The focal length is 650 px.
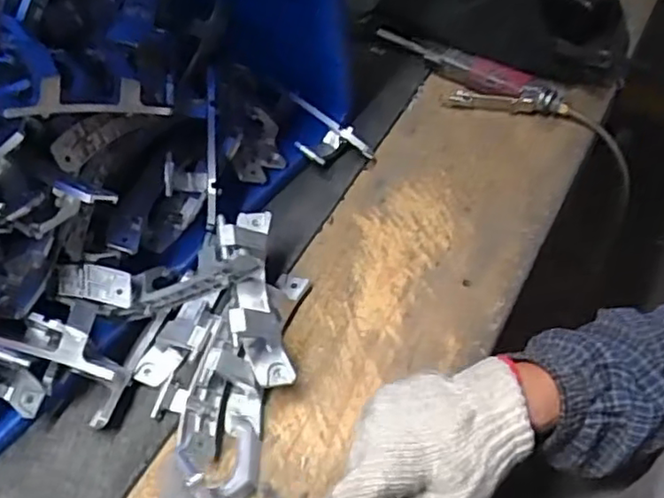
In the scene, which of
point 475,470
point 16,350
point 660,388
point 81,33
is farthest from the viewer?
point 81,33

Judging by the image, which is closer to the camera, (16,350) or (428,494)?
(428,494)

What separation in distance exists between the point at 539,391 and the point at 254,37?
0.49 m

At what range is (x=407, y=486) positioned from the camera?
388 mm

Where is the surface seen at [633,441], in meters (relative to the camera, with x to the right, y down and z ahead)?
(0.201, 0.129, 0.437)

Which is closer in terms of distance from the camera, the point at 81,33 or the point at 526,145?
the point at 81,33

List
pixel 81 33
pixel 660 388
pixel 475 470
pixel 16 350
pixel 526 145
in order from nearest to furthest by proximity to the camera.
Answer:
pixel 475 470 → pixel 660 388 → pixel 16 350 → pixel 81 33 → pixel 526 145

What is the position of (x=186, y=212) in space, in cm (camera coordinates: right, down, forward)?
(-13.3, -3.4, 59.6)

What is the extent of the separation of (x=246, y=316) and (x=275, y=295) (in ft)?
0.23

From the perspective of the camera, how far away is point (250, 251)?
51.9 centimetres

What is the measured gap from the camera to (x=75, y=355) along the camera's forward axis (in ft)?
1.65

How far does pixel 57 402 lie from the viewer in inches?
21.78

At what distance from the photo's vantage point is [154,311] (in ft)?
1.82

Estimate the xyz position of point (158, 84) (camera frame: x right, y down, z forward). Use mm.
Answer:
(-158, -150, 598)

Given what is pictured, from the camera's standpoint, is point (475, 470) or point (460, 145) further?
point (460, 145)

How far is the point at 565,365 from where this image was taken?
17.13 inches

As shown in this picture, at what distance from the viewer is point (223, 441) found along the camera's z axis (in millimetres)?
513

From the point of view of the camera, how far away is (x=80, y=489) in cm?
50.7

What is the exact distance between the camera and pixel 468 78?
718 mm

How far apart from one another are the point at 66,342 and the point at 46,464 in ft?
0.36

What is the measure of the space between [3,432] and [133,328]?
13.2 centimetres

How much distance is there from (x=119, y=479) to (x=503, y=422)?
0.980 feet

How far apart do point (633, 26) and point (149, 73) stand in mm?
538
